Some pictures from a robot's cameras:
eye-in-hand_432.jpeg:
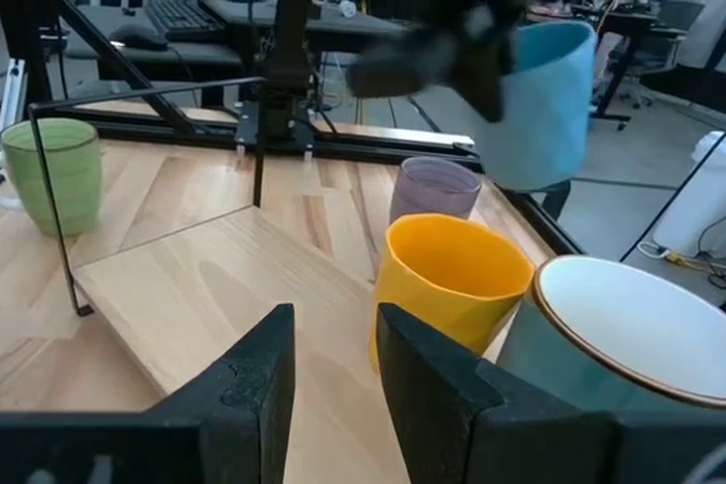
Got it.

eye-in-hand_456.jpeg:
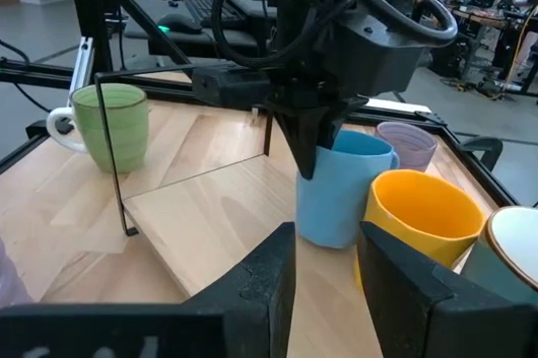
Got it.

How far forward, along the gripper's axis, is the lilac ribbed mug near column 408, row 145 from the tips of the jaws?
Still 349 mm.
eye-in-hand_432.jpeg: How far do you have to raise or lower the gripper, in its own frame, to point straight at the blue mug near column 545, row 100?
Just 45 mm up.
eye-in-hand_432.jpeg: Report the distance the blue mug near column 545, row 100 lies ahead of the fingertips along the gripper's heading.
214 mm or so.
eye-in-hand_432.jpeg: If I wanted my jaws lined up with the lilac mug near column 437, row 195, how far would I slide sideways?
Maybe 128 mm right.
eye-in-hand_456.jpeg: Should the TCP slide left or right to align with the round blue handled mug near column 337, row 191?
Right.
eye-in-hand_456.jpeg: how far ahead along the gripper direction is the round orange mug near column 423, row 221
The round orange mug near column 423, row 221: 168 mm.
